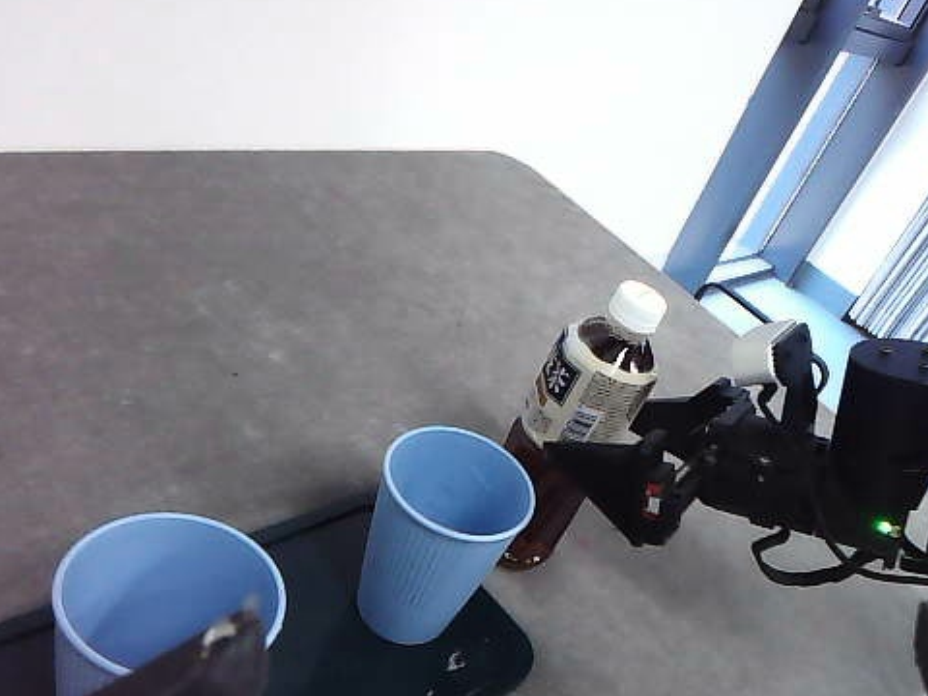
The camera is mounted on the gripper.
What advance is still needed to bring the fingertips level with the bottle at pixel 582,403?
38 cm.

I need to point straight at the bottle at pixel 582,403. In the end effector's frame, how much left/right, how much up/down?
Left by 1 cm and down by 10 cm.

